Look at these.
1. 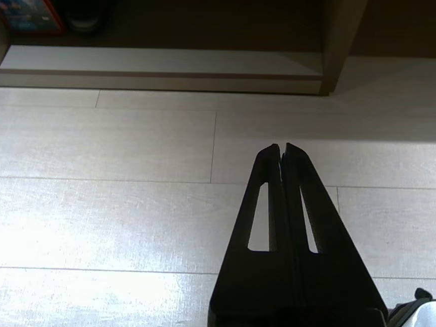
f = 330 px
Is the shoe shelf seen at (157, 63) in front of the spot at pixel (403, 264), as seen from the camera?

no

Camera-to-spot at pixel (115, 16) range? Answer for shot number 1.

88.0cm

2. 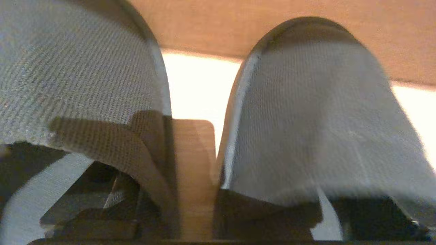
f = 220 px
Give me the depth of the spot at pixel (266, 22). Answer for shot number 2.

17.4cm

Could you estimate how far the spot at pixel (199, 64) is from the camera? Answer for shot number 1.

79.4cm

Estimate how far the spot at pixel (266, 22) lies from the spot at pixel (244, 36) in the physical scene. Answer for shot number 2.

2.5cm

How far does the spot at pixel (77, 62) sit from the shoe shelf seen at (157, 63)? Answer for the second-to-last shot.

19.3cm

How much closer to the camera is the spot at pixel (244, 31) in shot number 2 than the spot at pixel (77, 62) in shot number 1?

65.9cm

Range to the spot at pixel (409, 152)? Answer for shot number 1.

73.2cm

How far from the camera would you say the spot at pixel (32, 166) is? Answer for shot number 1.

80.7cm

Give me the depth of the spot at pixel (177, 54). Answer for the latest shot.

15.3cm

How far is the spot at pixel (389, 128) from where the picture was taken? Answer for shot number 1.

76.4cm

